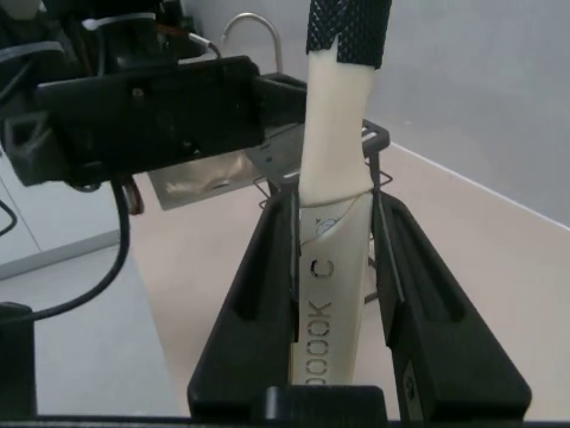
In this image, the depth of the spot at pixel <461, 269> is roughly 51 centimeters.
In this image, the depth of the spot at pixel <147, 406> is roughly 123 centimeters.
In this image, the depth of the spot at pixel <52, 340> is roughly 153 centimeters.
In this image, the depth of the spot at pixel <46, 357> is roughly 146 centimeters.
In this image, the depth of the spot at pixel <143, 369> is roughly 135 centimeters.
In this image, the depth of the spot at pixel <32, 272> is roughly 189 centimeters.
